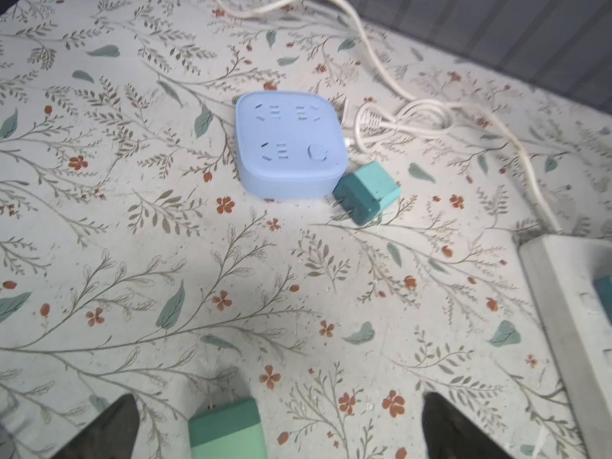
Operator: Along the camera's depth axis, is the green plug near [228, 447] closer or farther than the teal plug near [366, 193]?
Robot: Closer.
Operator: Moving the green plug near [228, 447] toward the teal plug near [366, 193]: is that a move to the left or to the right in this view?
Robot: Right.
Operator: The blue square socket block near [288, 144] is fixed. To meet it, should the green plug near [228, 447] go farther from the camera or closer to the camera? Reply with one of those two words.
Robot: Farther.
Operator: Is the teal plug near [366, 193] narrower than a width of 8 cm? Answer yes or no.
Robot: Yes.
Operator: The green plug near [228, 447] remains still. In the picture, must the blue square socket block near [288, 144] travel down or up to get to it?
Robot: Down.
